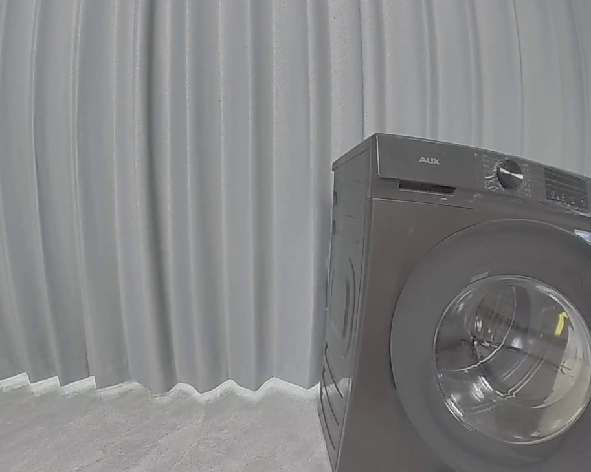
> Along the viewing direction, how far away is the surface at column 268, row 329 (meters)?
The depth is 1.206 meters.
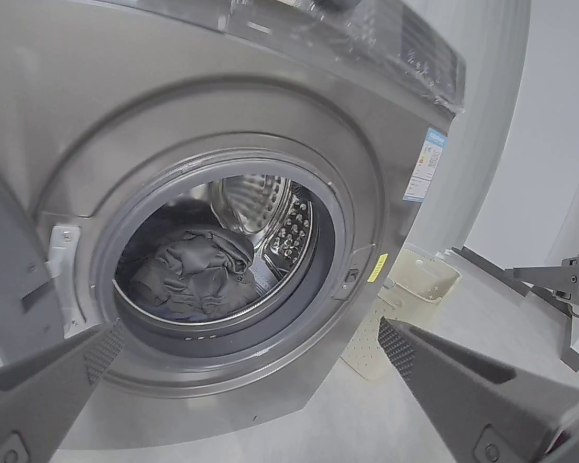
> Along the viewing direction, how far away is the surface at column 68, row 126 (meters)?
The depth is 0.145 meters.
